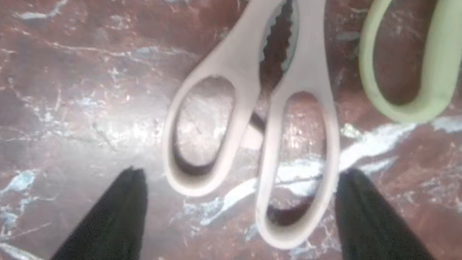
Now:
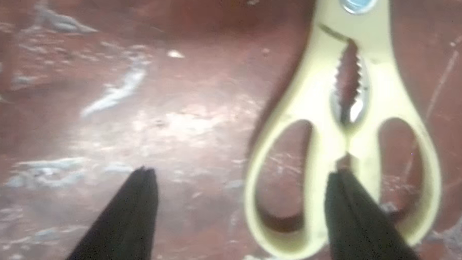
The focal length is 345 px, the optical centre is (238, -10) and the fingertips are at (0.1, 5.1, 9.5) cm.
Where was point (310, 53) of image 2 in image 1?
out of view
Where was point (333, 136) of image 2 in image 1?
out of view
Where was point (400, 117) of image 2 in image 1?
out of view
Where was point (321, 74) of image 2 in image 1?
out of view
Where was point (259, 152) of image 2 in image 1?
out of view
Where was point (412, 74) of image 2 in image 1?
out of view
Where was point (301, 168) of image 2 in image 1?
[423, 29]
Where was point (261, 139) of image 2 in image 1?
out of view
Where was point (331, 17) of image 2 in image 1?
out of view
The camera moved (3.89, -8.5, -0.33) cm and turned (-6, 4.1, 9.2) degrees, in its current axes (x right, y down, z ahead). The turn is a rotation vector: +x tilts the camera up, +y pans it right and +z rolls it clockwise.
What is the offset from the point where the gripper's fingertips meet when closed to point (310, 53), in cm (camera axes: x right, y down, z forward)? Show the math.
In image 1: out of view, so can't triangulate
Depth by eye ~ 13.6 cm
Right of the camera ~ 2.8 cm
Down from the camera ~ 2.3 cm
From the fingertips = (right, down, depth) - fingertips = (2.8, 2.3, 13.6) - (0.1, 5.1, 9.5) = (2.7, -2.8, 4.1) cm
Is that point where the fingertips would close? no
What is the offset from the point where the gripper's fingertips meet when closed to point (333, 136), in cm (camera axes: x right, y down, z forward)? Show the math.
In image 1: out of view, so can't triangulate
Depth by eye ~ 14.0 cm
Right of the camera ~ 3.8 cm
Down from the camera ~ 5.5 cm
From the fingertips = (right, down, depth) - fingertips = (3.8, 5.5, 14.0) - (0.1, 5.1, 9.5) = (3.7, 0.4, 4.5) cm
Is that point where the fingertips would close? no
